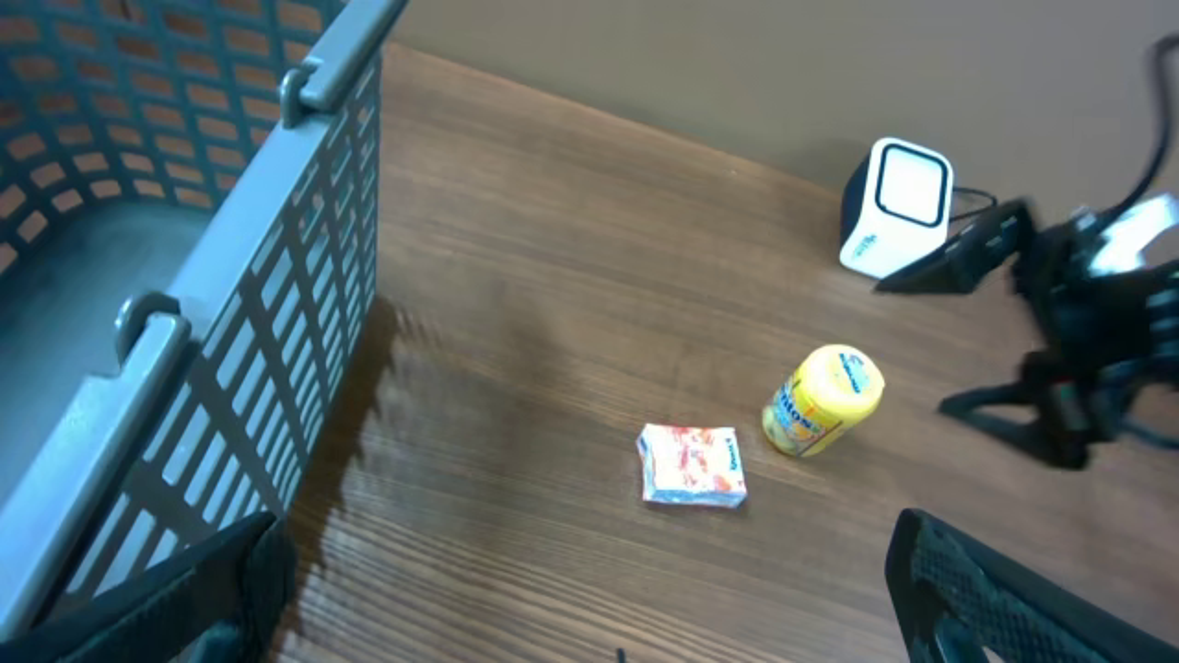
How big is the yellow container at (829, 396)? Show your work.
Real size ≈ 9.9 cm
Edge pixels: (777, 447), (867, 357)
Apparent size = sqrt((867 - 777)^2 + (447 - 357)^2) = 127 px
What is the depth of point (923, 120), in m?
0.621
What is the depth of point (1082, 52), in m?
0.537
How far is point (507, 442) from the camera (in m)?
0.441
